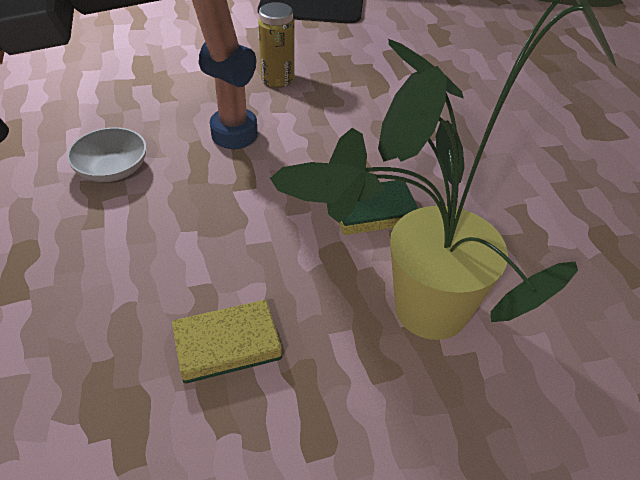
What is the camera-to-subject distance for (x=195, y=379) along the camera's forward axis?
2.205ft

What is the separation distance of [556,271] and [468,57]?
2.438 feet

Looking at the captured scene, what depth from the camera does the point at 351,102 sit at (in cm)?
105.7

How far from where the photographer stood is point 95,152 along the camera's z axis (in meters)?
0.930

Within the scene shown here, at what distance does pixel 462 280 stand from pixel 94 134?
24.15 inches

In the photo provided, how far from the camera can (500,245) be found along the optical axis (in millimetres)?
671

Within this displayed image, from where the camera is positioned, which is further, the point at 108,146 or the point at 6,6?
the point at 108,146

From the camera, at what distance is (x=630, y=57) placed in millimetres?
1190

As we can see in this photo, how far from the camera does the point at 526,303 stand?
0.519 m

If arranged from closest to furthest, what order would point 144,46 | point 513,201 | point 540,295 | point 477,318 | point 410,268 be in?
point 540,295 < point 410,268 < point 477,318 < point 513,201 < point 144,46

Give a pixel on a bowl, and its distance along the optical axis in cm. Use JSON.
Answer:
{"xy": [107, 154], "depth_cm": 93.6}

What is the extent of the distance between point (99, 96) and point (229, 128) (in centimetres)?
27.8

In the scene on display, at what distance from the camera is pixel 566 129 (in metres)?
1.020

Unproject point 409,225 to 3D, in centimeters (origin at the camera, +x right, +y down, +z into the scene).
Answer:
(10.3, -1.7, 68.9)

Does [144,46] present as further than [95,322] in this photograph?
Yes

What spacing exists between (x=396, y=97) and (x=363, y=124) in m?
0.396

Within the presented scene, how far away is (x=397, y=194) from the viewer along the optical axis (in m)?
0.860

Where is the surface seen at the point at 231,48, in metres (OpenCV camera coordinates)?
(-0.124, -0.269, 0.843)
